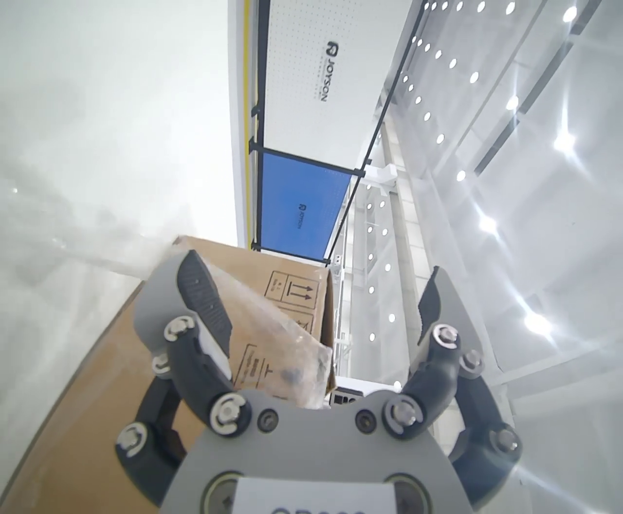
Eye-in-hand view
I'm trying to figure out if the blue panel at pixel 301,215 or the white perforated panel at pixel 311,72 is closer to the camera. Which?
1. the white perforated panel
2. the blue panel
1. the white perforated panel
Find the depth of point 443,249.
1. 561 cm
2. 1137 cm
1. 561 cm
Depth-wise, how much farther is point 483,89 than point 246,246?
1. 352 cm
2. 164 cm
2. 164 cm
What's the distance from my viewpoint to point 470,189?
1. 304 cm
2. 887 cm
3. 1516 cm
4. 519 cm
4. 519 cm
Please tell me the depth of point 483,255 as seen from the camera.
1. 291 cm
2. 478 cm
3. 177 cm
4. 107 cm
2. 478 cm
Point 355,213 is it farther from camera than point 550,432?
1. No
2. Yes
2. Yes
